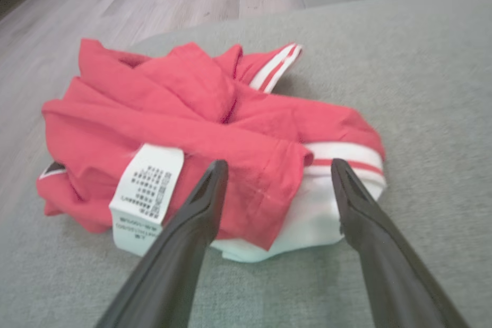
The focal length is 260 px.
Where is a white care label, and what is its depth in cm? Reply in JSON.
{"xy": [149, 190], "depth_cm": 11.3}
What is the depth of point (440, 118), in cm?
16.3
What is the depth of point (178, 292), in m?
0.061
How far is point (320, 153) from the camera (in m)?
0.129
